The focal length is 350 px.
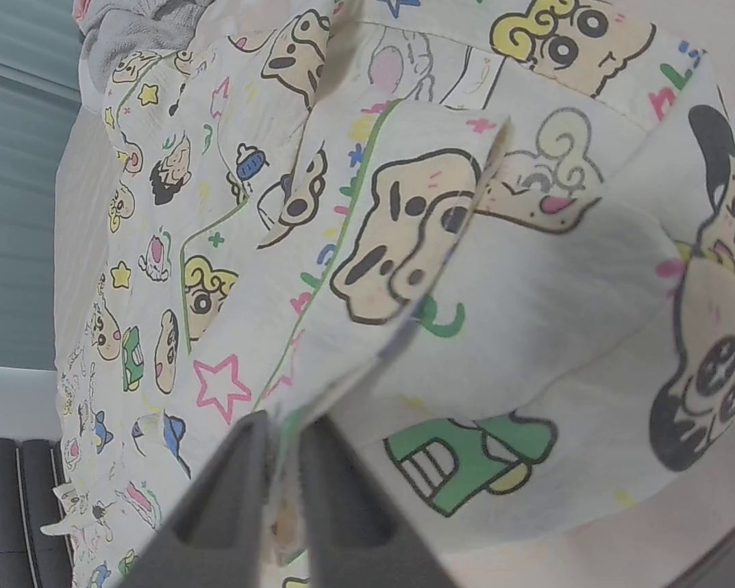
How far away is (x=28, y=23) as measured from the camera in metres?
0.636

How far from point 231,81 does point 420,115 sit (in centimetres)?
13.2

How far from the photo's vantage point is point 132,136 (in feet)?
0.755

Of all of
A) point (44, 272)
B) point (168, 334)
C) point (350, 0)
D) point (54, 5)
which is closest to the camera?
point (350, 0)

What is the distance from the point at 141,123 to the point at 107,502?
31.8 cm

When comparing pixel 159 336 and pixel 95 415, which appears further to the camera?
pixel 95 415

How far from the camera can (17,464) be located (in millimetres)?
1106

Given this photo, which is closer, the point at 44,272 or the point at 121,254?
the point at 121,254

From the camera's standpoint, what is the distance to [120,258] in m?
0.249

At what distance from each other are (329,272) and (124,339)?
21.5 centimetres

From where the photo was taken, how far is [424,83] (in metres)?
0.123

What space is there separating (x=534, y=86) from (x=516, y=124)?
0.044ft

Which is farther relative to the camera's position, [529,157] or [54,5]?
[54,5]

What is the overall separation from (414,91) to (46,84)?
61.07 inches

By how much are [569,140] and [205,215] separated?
7.05 inches

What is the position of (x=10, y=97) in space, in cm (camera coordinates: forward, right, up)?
(75.6, -132.9, 71.2)

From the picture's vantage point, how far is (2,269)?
1.125 m

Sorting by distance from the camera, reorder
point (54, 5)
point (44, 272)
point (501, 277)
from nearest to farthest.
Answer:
1. point (501, 277)
2. point (54, 5)
3. point (44, 272)

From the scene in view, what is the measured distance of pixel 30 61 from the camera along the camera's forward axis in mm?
725

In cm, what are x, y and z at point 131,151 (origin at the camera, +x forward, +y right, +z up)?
(23.3, -19.2, 11.5)

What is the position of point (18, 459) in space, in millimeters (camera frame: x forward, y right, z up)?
(1124, -1578, -914)

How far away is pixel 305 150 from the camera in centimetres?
14.6

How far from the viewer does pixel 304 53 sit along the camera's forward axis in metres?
0.129
